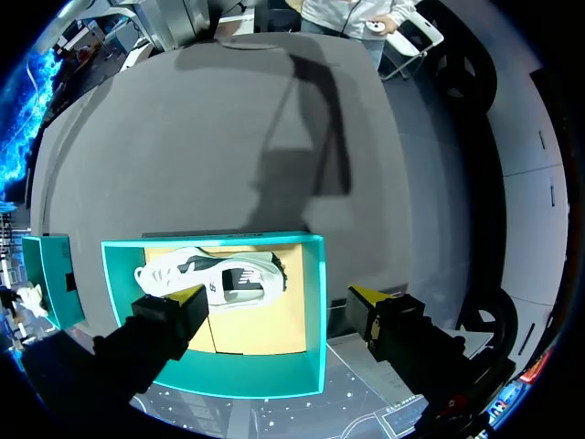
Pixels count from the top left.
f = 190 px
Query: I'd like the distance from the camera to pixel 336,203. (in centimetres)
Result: 39.6 centimetres
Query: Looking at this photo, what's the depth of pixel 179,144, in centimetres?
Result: 37.1 centimetres
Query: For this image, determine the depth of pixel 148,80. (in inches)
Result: 14.3 inches
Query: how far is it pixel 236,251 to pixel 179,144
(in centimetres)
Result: 27.5 centimetres
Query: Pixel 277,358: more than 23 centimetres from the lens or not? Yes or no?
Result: yes
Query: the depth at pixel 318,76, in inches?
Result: 15.8 inches
